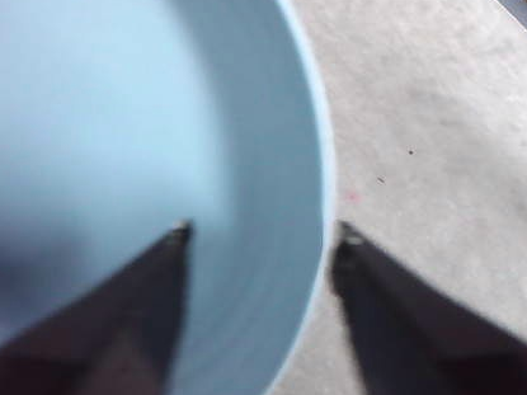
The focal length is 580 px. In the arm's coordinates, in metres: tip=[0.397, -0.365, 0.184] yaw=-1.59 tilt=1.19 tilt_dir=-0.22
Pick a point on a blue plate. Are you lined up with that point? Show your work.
Blue plate: at (78, 100)
Going straight down, the gripper lands: below the image
Gap right in the image ≈ -0.047 m
Gap up in the image ≈ 0.071 m
Image right, in the arm's axes = (cos(yaw), sin(yaw)) = (cos(-1.59), sin(-1.59)) = (-0.019, -1.000)
Image up, in the arm's axes = (-sin(yaw), cos(yaw)) = (1.000, -0.019)
Move = gap right × image right + gap up × image up = -0.047 × (-0.019, -1.000) + 0.071 × (1.000, -0.019) = (0.072, 0.046) m
Goal = tip + move = (0.397, -0.365) + (0.072, 0.046) = (0.469, -0.319) m
Distance to move = √(0.072² + 0.046²) = 0.085 m
Lined up (within 0.02 m)? 0.085 ≥ 0.02, so no
